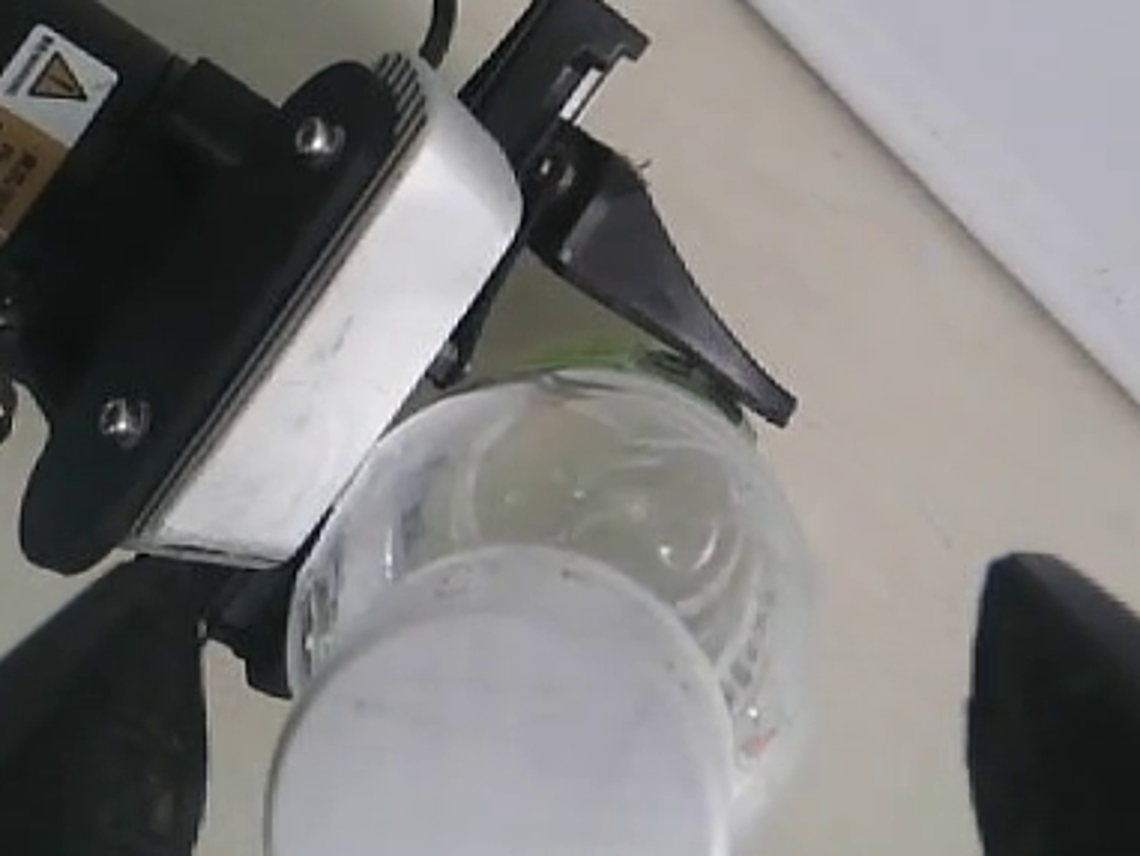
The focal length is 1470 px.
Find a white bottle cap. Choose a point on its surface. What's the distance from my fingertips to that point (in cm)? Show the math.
Where the fingertips would meet: pixel (596, 672), depth ≈ 12.0 cm
White bottle cap: pixel (504, 785), depth ≈ 11.9 cm
Forward = object depth - fingertip depth = 11.9 - 12.0 = -0.1 cm
Right of the fingertips ≈ -0.7 cm
Down from the fingertips ≈ 0.9 cm
Total distance = √(forward² + right² + down²) = √((-0.1)² + (-0.7)² + 0.9²) = 1.1 cm
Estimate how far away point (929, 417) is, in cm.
35.0
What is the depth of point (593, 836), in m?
0.119
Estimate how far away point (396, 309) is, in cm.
19.8
